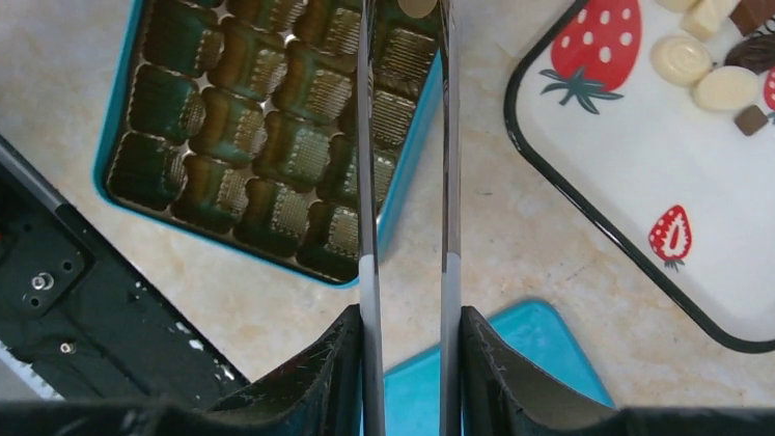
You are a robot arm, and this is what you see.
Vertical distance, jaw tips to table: 0.18 meters.
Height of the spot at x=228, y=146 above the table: 0.02 meters.
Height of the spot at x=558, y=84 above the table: 0.00 meters.
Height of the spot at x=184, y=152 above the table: 0.03 meters.
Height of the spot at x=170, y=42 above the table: 0.04 meters.
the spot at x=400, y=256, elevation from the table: 0.00 meters.
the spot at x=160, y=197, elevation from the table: 0.04 meters.
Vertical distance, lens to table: 0.32 meters.
